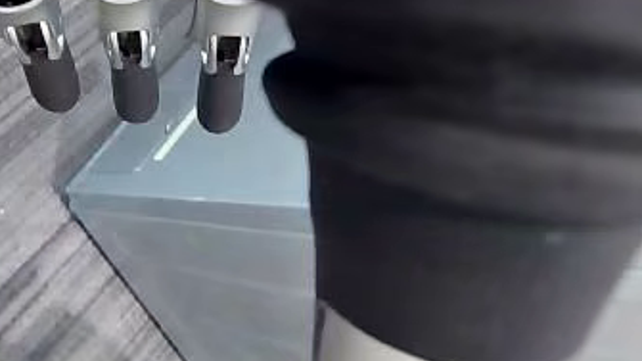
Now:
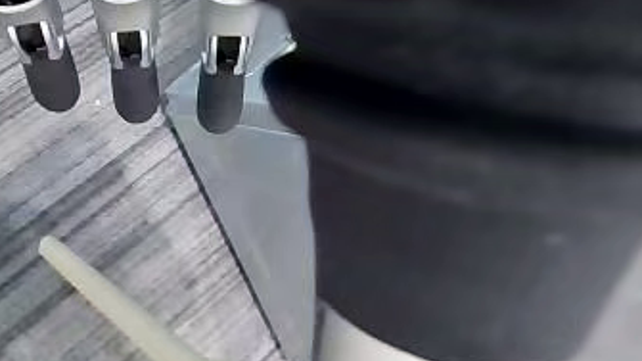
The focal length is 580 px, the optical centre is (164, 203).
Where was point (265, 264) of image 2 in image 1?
[188, 333]
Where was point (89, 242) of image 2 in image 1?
[12, 347]
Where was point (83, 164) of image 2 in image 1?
out of view
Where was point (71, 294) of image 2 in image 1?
out of view
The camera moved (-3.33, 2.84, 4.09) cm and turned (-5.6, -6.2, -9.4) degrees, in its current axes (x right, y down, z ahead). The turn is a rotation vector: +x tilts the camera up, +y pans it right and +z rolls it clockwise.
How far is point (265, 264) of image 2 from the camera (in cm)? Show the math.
In image 1: (188, 333)
Lens distortion: small
Without the rotation = (188, 333) rotated by (5.6, 6.2, 9.4) degrees = (233, 283)
Parallax in x = 233 - 265 = -32 px
Pixels from centre = 233 - 164 = 69 px
Depth = (focal length · move right - pixels from centre · move ahead) / parallax = (580 · (-3.33) - 69 · 4.09) / (-32) = (-1931.4 - 282.21) / (-32) = -2213.61 / (-32) = 69.2 cm
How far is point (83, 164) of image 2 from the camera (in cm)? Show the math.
In image 1: out of view, so can't triangulate
Depth ≈ 62.3 cm
